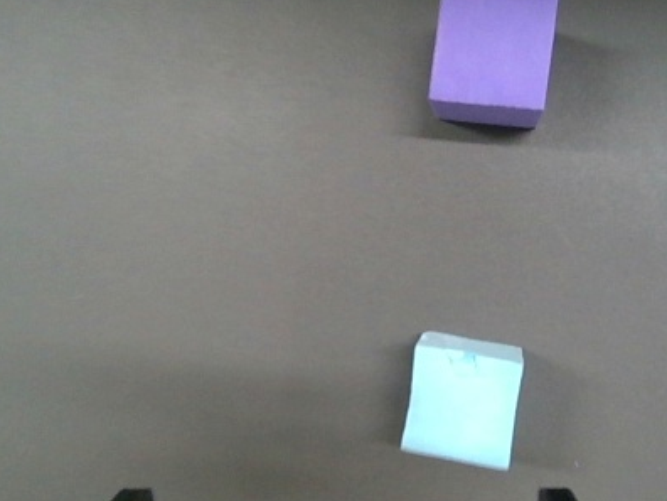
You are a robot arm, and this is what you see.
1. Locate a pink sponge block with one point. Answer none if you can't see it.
none
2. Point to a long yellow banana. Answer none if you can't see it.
none
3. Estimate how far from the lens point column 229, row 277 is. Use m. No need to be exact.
Point column 229, row 277 appears at a camera distance of 0.44 m.
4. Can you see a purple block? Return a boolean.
True
